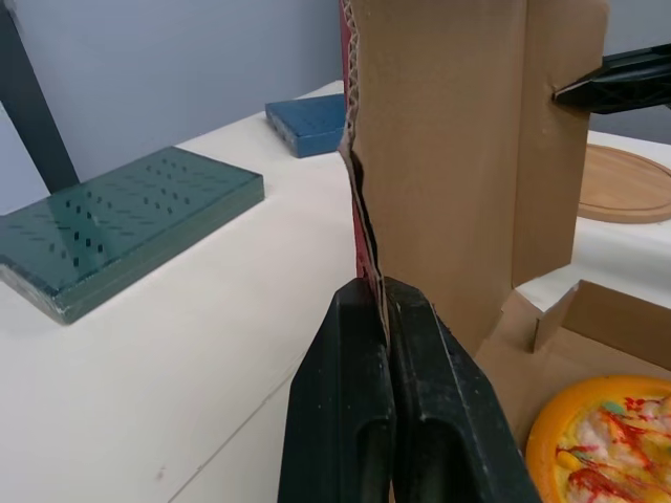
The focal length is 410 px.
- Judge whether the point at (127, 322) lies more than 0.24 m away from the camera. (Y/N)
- Y.
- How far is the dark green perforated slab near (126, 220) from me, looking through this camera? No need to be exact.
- 0.37 m.
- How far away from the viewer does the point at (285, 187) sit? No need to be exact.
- 0.48 m.
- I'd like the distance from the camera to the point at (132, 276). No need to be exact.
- 0.34 m.
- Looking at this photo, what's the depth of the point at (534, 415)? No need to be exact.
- 0.24 m.
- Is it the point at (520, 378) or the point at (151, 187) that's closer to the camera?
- The point at (520, 378).
